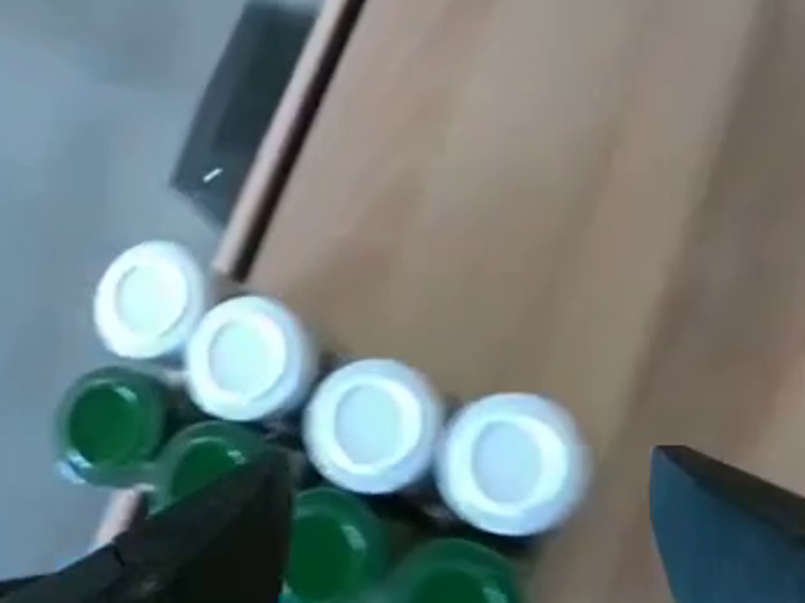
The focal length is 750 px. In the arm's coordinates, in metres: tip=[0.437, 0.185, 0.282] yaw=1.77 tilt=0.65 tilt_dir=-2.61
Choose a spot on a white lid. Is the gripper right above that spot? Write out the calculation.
White lid: at (516, 455)
Where the gripper would land: (529, 515)
Error right in the picture ≈ -0.003 m
Error up in the picture ≈ 0.018 m
Picture right, in the arm's axes = (cos(yaw), sin(yaw)) = (cos(1.77), sin(1.77)) = (-0.198, 0.980)
Picture up, in the arm's axes = (-sin(yaw), cos(yaw)) = (-0.980, -0.198)
Move = error right × picture right + error up × picture up = -0.003 × (-0.198, 0.980) + 0.018 × (-0.980, -0.198) = (-0.017, -0.007) m
Target = tip + move = (0.437, 0.185) + (-0.017, -0.007) = (0.420, 0.178) m
Length of the move = √((-0.017)² + (-0.007)²) = 0.018 m
Lined up (within 0.02 m)? 0.018 < 0.02, so yes
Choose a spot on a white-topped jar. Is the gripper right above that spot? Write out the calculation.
White-topped jar: at (254, 356)
Where the gripper would land: (529, 515)
Error right in the picture ≈ -0.091 m
Error up in the picture ≈ 0.054 m
Picture right, in the arm's axes = (cos(yaw), sin(yaw)) = (cos(1.77), sin(1.77)) = (-0.198, 0.980)
Picture up, in the arm's axes = (-sin(yaw), cos(yaw)) = (-0.980, -0.198)
Move = error right × picture right + error up × picture up = -0.091 × (-0.198, 0.980) + 0.054 × (-0.980, -0.198) = (-0.035, -0.100) m
Target = tip + move = (0.437, 0.185) + (-0.035, -0.100) = (0.402, 0.085) m
Length of the move = √((-0.035)² + (-0.100)²) = 0.106 m
Lined up (within 0.02 m)? 0.106 ≥ 0.02, so no
